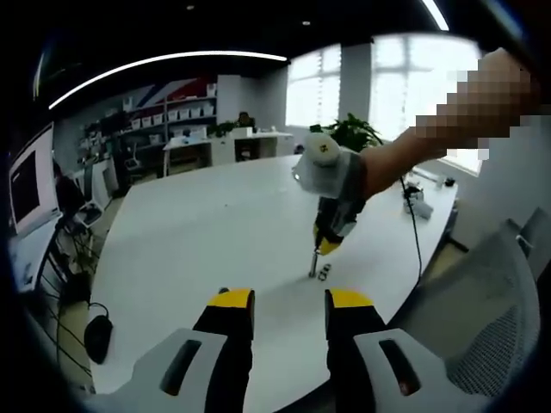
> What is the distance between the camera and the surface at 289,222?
That's 54.2 cm.
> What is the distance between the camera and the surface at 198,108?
That's 409.2 cm.
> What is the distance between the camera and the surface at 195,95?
That's 395.1 cm.
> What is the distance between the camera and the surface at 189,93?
That's 384.6 cm.
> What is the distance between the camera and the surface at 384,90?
That's 190.8 cm.
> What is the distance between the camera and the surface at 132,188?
That's 77.9 cm.
